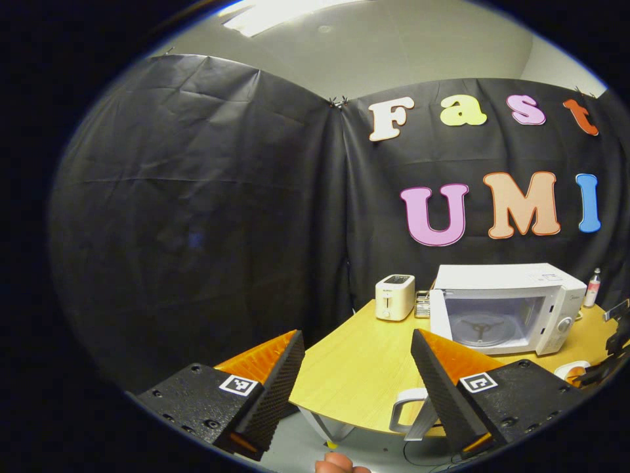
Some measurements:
- how far away is the spot at (380, 114) from the camera in this shot
- Somewhere near 915 millimeters.
- I want to know how far the small rack at (422, 303) is from the camera.
- 667 millimeters from the camera.
- In this image, which is closer: the spot at (287, 252) or the white toaster at (395, 297)?
- That's the white toaster at (395, 297).
